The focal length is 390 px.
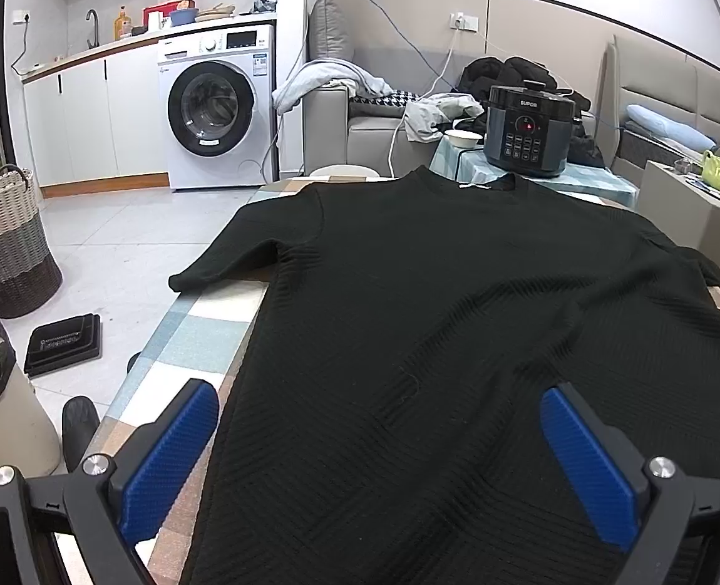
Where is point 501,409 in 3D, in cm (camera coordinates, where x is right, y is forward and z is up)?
(11.0, 28.3, -9.4)

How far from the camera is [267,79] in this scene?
6.296 ft

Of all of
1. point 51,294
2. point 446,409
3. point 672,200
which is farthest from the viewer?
point 51,294

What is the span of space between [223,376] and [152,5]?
10.112 feet

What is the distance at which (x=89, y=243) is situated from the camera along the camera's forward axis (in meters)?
1.690

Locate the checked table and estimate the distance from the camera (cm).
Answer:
[189, 331], 37.1 cm

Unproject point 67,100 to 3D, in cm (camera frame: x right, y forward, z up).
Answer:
(-211.6, 192.0, 132.1)

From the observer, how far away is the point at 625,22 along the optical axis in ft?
6.779

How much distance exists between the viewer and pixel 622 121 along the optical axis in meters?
2.437

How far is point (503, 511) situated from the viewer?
21.4cm

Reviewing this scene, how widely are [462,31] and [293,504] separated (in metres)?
2.951

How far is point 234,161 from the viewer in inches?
84.70

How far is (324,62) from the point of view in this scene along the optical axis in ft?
5.321

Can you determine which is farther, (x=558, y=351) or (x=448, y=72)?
(x=448, y=72)

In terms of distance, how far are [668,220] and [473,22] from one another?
7.249 feet

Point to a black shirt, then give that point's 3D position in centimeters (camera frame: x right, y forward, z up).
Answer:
(452, 381), at (7.7, 31.6, -7.5)

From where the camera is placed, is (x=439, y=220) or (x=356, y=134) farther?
(x=356, y=134)

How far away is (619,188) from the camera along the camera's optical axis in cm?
114.6

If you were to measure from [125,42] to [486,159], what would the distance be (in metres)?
2.304

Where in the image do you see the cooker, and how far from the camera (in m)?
(527,139), 1.085 m
